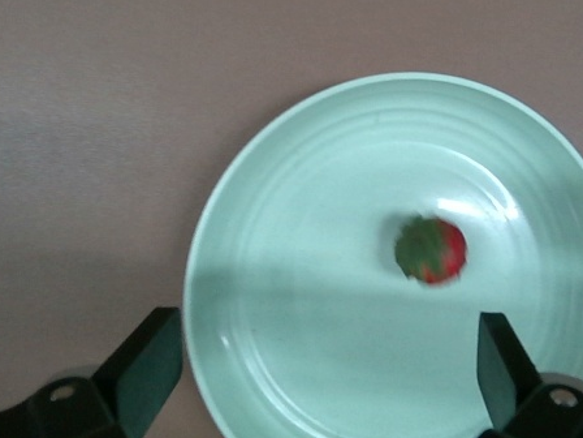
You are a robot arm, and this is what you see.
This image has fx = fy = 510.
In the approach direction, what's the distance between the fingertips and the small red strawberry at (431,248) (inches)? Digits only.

2.4

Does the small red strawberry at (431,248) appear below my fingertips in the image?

no

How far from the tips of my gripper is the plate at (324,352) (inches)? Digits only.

3.1

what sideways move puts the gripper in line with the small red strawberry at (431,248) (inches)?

right 1.6

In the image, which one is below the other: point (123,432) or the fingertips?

point (123,432)

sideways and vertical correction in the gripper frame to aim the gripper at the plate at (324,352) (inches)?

left 0.3, down 1.5

